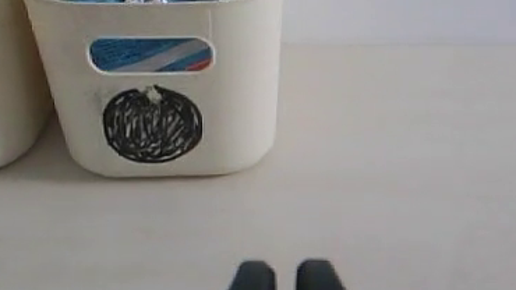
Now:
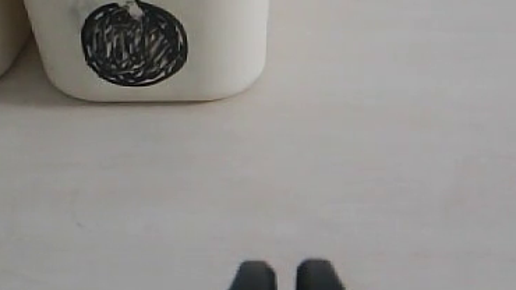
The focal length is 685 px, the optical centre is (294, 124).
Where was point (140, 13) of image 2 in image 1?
[158, 97]
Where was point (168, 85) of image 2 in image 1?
[183, 161]
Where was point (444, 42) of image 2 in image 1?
[446, 113]
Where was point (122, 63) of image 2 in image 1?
[140, 142]
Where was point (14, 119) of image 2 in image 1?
[38, 196]
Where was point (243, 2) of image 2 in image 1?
[254, 84]
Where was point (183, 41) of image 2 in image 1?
[198, 121]
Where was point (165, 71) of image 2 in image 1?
[181, 149]
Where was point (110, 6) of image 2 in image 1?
[131, 91]
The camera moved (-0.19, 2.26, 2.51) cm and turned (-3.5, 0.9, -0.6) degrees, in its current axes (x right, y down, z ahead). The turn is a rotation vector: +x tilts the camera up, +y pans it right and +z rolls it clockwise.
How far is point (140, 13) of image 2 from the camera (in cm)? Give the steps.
Match in image 1: (158, 97)
Lens distortion: small
Without the rotation = (158, 97) rotated by (3.5, -0.9, 0.6) degrees = (147, 53)
Disparity in y = 53 - 13 = 40 px
Pixels from centre = 53 - 124 = -71 px
Depth = (focal length * move down - pixels from centre * move ahead) / disparity = (685 * 2.26 - (-71) * 2.51) / 40 = (1548.1 - (-178.21)) / 40 = 1726.31 / 40 = 43.2 cm
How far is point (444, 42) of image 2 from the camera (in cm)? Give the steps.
Match in image 1: (446, 113)
Lens distortion: small
Without the rotation = (446, 113) rotated by (3.5, -0.9, 0.6) degrees = (435, 73)
Disparity in y = 73 - 42 = 31 px
Pixels from centre = 73 - 124 = -51 px
Depth = (focal length * move down - pixels from centre * move ahead) / disparity = (685 * 2.26 - (-51) * 2.51) / 31 = (1548.1 - (-128.01)) / 31 = 1676.11 / 31 = 54.1 cm
